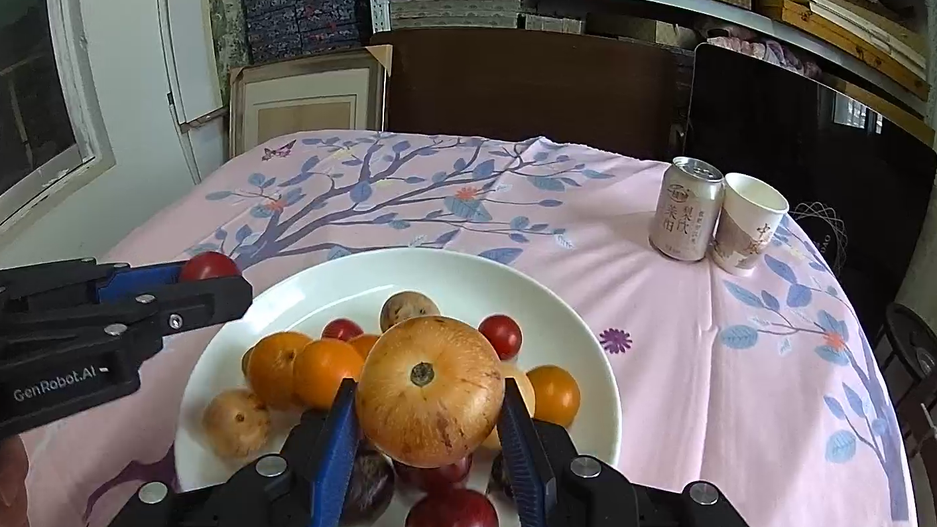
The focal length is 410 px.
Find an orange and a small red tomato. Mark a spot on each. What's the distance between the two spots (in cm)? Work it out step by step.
Orange: at (326, 362), depth ≈ 19.3 cm
Small red tomato: at (499, 330), depth ≈ 25.3 cm
Offset in the image plane ≈ 9.4 cm
Depth offset = 25.3 − 19.3 = 6.0 cm
Distance = √(offset in the image plane² + depth offset²) = √(9.4² + 6.0²) = 11.2 cm
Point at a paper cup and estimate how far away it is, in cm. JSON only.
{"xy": [753, 210], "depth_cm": 27.6}
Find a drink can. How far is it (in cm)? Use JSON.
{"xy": [691, 194], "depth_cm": 30.9}
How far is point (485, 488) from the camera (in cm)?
19.7
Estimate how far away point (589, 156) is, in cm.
53.9
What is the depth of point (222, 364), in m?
0.25
